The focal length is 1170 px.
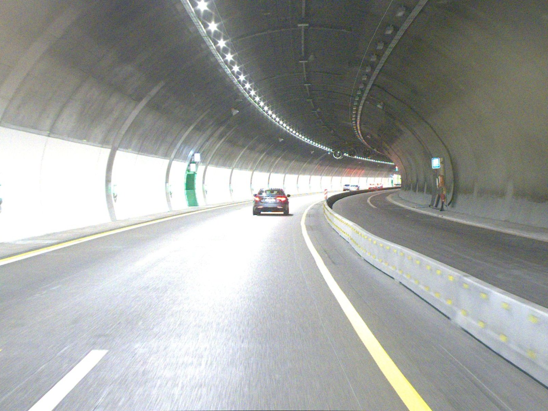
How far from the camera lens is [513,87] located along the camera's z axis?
42.4m

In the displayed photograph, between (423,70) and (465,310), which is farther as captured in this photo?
(423,70)

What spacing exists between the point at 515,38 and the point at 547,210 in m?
8.97

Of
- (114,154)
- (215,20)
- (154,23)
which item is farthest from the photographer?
(114,154)

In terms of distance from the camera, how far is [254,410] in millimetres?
7965

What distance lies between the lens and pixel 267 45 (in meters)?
53.4

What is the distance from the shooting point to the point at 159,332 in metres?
12.2

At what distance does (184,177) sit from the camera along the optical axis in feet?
239

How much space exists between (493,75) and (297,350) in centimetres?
3453

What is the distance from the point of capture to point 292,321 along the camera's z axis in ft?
43.4

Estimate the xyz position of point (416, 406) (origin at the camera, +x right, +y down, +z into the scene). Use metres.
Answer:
(1.00, 1.40, 8.24)

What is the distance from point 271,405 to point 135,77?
3487 centimetres

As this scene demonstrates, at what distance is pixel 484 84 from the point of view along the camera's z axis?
4662 cm

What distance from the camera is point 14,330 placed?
40.4 feet

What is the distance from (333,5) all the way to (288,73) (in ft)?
87.7

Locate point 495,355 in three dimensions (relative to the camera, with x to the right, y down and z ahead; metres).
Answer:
(2.03, 1.36, 10.77)

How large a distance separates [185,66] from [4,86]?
20.6 m

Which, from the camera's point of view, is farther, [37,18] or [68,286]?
[37,18]

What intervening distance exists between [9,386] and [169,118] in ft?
158

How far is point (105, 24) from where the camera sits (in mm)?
31741

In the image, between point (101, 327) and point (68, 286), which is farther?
point (68, 286)

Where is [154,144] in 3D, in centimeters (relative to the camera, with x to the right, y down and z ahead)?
(-581, -295, 5688)

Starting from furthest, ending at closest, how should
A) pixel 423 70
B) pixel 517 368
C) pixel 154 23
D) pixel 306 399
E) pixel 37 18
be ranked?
pixel 423 70, pixel 154 23, pixel 37 18, pixel 517 368, pixel 306 399
